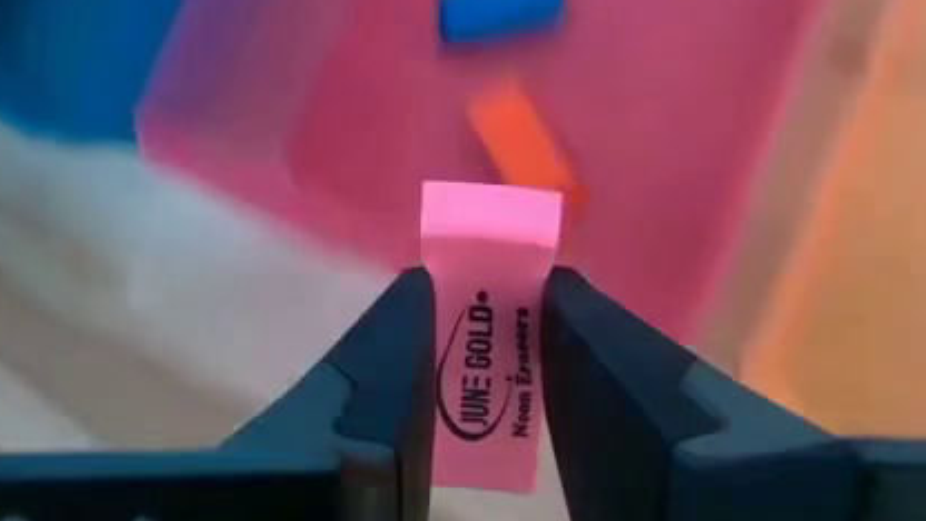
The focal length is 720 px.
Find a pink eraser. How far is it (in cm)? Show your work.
Location: (488, 359)
Edges: (470, 489), (493, 184)
Size in pixels = sqrt((493 - 470)^2 + (489 - 184)^2) = 306 px
Actual size ≈ 4.4 cm
Distance from the camera = focal length * actual size / size in pixels = 720 * 4.4 / 306 = 10.4 cm
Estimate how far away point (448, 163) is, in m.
0.269
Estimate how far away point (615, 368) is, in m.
0.073
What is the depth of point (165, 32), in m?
0.263
